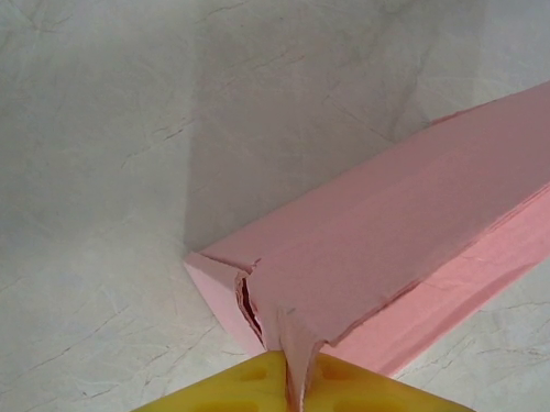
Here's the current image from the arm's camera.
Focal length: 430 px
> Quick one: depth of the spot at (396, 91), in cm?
23.5 cm.
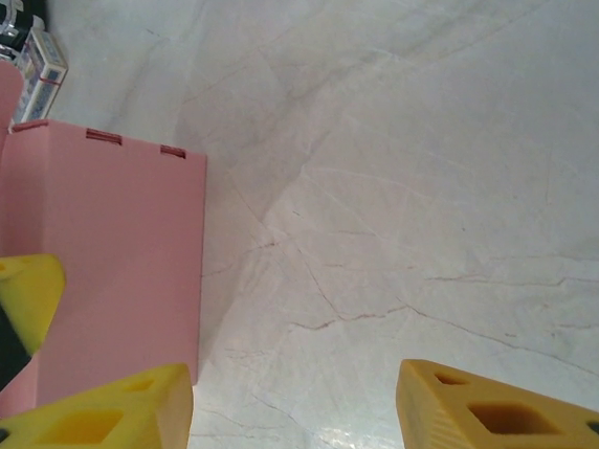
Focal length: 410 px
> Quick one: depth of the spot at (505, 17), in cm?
16.9 cm.
